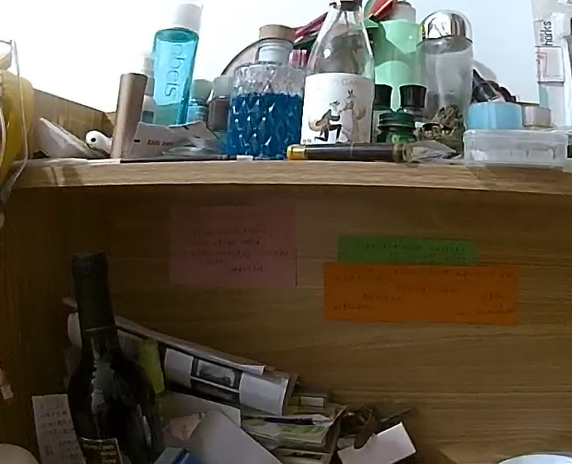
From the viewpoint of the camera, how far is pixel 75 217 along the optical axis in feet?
1.664

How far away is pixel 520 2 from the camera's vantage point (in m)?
0.488

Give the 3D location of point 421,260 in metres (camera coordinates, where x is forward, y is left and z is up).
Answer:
(0.504, -0.138, -0.029)

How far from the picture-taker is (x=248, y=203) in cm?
54.1

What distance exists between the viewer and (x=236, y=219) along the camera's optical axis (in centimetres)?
54.5

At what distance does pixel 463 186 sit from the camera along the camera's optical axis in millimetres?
292

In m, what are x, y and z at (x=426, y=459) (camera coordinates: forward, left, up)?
(0.504, -0.149, -0.252)

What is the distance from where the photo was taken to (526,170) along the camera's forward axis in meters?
0.280

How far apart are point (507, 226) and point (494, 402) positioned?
0.192m

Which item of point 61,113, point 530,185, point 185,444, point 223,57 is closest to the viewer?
point 530,185

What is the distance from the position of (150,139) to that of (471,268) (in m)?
0.335

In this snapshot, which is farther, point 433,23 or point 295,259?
point 295,259

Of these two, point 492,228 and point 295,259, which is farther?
point 295,259

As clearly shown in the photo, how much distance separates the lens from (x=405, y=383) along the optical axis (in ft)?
1.674

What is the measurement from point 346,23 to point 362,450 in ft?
1.235

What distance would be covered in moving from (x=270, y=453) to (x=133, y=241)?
0.949 feet

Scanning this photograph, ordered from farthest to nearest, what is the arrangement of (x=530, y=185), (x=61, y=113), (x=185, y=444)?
(x=61, y=113) → (x=185, y=444) → (x=530, y=185)

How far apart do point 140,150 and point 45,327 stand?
201 mm

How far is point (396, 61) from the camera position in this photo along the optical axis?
0.434 m

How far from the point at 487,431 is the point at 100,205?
504 mm

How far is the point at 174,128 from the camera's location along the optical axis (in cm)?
38.6

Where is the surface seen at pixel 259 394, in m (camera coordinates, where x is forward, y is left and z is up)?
(0.413, 0.026, -0.134)

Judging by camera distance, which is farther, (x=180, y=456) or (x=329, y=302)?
(x=329, y=302)
